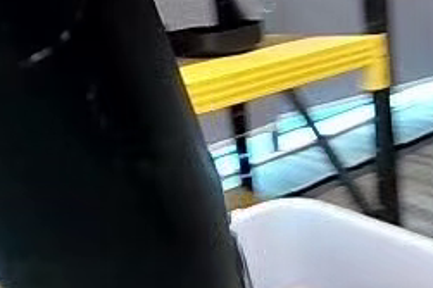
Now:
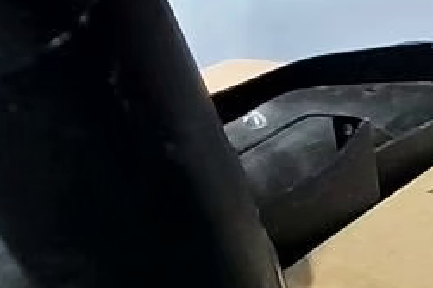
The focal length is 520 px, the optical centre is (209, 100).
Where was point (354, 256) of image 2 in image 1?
out of view
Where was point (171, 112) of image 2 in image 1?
on the gripper
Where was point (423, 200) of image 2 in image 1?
out of view
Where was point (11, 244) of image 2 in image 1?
on the gripper
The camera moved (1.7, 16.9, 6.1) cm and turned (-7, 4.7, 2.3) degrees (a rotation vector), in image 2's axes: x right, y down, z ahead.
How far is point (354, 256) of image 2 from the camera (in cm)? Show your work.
Match in image 1: out of view, so can't triangulate
Depth ≈ 11.2 cm
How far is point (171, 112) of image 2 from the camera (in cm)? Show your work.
Match in image 1: it moves with the camera, so can't triangulate
Depth ≈ 5.7 cm
